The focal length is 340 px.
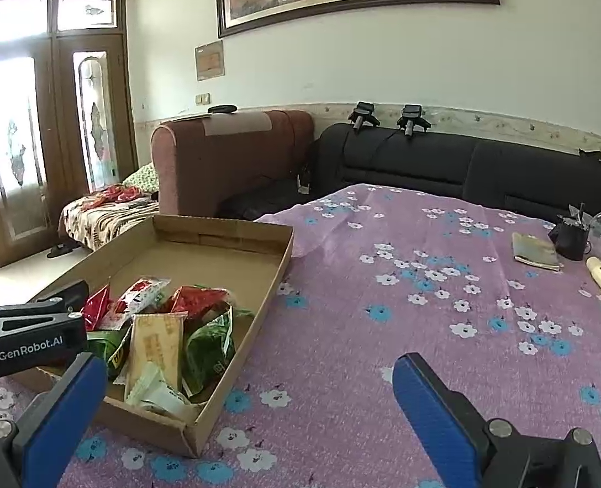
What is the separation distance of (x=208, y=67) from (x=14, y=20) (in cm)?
194.9

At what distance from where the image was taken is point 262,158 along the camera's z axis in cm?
166.1

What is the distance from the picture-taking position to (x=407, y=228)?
538 mm

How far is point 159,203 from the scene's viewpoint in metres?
1.438

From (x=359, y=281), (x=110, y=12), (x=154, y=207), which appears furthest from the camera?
(x=110, y=12)

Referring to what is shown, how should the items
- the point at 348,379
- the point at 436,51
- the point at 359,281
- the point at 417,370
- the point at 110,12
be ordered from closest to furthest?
the point at 417,370 < the point at 348,379 < the point at 359,281 < the point at 436,51 < the point at 110,12

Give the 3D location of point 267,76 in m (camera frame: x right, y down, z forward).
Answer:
(-0.193, -1.125, 2.078)

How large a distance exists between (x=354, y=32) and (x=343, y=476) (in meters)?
2.022

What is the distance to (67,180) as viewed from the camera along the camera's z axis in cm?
251.0

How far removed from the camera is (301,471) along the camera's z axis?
0.166m

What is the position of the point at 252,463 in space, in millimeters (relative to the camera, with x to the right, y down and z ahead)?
(-24, 129, 168)

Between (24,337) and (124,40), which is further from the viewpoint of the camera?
(124,40)

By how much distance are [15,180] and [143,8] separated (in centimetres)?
202.6

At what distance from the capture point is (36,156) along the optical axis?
7.241ft

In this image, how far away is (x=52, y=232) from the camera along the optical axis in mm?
2445

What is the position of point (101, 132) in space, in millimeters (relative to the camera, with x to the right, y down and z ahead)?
(-1872, -1108, 2732)

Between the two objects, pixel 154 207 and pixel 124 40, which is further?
pixel 124 40

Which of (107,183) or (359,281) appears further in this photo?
(107,183)

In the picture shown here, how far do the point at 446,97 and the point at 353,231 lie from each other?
55.61 inches

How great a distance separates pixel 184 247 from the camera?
0.433 meters

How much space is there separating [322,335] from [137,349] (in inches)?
6.14

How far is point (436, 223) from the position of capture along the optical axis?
561 mm

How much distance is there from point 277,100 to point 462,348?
212.7 cm
